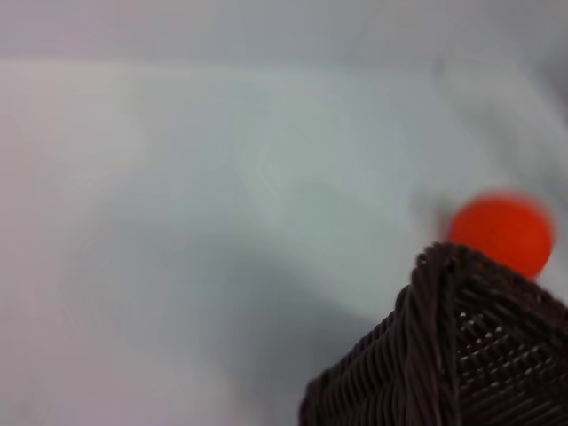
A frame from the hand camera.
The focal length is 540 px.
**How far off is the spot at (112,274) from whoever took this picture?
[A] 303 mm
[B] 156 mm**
[A]

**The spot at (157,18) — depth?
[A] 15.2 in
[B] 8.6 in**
[A]

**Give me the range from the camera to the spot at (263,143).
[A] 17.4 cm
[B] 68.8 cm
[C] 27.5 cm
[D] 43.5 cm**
[D]

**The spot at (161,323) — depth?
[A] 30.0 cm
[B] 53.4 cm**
[A]

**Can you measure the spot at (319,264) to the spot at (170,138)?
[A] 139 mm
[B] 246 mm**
[A]

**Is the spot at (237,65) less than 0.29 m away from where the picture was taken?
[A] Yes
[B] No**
[B]

